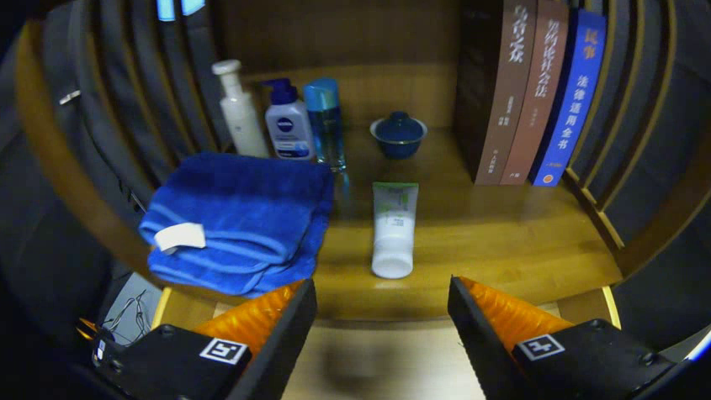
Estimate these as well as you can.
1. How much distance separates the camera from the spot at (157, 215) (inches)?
Somewhere near 8.5 in.
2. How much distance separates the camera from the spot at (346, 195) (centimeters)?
Approximately 33.3 cm.
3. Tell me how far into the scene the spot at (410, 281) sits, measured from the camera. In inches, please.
About 9.4 in.
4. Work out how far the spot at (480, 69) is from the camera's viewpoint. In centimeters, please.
26.2 cm or so.
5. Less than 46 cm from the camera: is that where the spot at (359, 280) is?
yes
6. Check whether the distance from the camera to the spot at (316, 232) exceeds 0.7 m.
no
